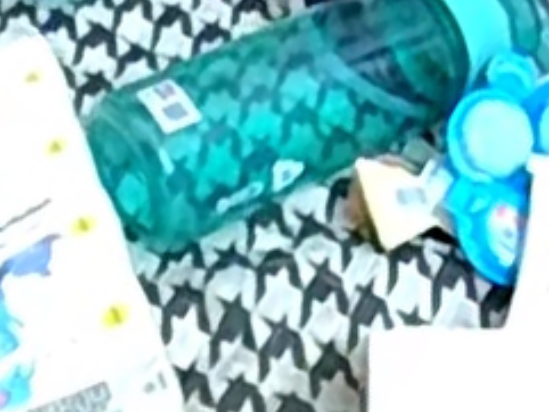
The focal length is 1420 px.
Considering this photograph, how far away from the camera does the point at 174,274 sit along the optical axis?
581 millimetres

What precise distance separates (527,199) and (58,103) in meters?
0.199

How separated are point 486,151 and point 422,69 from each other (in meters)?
0.068

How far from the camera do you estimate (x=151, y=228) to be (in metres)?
0.597

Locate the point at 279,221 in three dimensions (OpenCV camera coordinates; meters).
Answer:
(0.002, 0.007, 0.609)

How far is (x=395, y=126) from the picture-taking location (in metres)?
0.648

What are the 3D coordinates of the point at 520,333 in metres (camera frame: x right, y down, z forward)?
(0.097, 0.050, 0.555)

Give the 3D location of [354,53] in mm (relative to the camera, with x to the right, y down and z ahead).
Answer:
(37, -71, 656)

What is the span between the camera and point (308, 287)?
57.3 centimetres

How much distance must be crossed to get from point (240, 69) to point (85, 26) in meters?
0.086

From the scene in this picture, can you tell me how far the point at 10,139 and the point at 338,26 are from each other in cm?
16.7

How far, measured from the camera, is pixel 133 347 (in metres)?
0.487

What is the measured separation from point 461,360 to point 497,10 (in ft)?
0.568

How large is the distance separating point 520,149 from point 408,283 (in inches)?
3.02

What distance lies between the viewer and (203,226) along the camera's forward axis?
60.0 centimetres

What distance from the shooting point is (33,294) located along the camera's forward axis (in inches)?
20.10

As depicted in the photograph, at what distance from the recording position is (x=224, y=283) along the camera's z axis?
57.5 centimetres

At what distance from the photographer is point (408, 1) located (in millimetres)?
646
